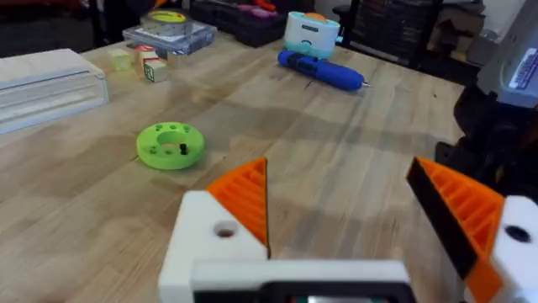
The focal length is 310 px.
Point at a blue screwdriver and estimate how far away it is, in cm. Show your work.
Position in the image: (342, 77)
Opposite edges: (278, 56), (369, 86)
Apparent size = sqrt((369 - 278)^2 + (86 - 56)^2) = 96 px
Physical size: about 22.7 cm
Distance from the camera = focal length * physical size / apparent size = 310 * 22.7 / 96 = 73.3 cm
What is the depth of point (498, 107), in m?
0.365
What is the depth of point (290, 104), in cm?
59.3
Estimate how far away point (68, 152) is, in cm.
39.4
